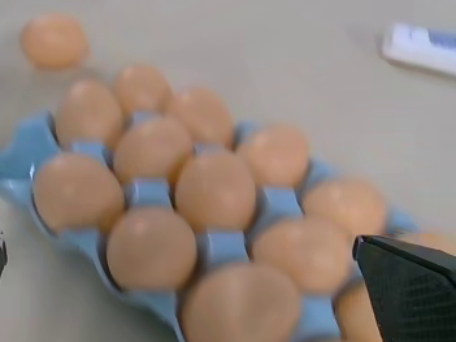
> Does the loose egg surpass 70 mm in width?
nope
> Find the real distance, not the image one, between the carton and the loose egg.
They're about 130 mm apart.
> closer one? the carton / the loose egg
The carton sits closer.
